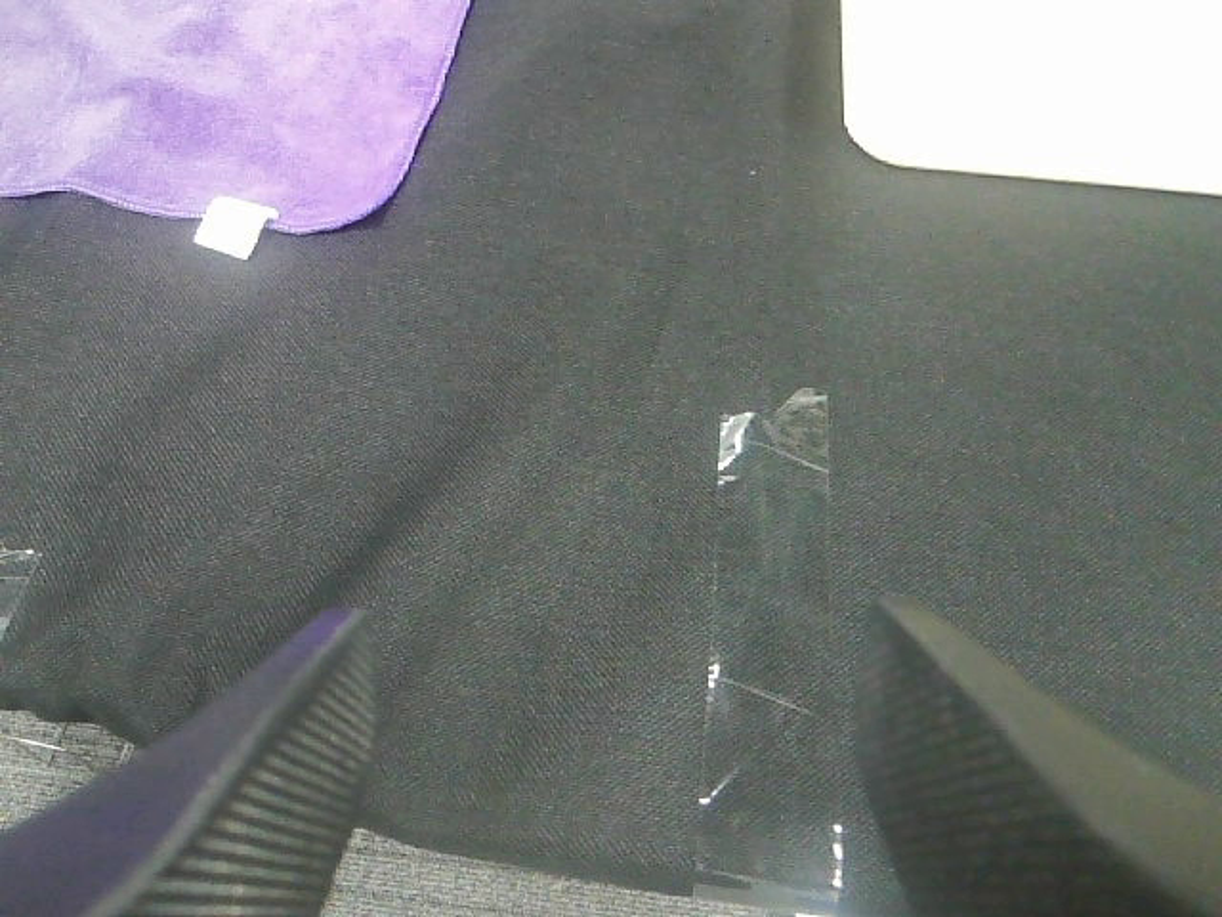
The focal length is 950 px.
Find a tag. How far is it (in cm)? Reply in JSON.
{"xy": [235, 228], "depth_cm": 45.0}
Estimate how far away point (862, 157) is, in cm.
47.8
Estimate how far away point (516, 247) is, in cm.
44.5
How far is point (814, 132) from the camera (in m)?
0.488
